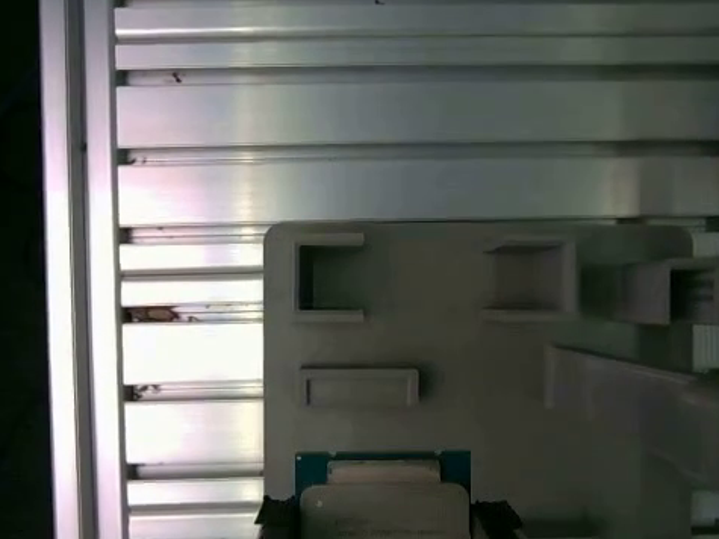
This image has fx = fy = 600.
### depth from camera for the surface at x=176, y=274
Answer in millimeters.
301 millimeters

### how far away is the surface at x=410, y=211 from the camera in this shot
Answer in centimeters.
30.5 centimeters

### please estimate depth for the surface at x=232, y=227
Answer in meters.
0.303 meters

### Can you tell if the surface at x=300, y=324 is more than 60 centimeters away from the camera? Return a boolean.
false

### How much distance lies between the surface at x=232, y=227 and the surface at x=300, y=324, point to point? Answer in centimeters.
6.0 centimeters

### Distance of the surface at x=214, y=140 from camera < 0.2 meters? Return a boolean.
false

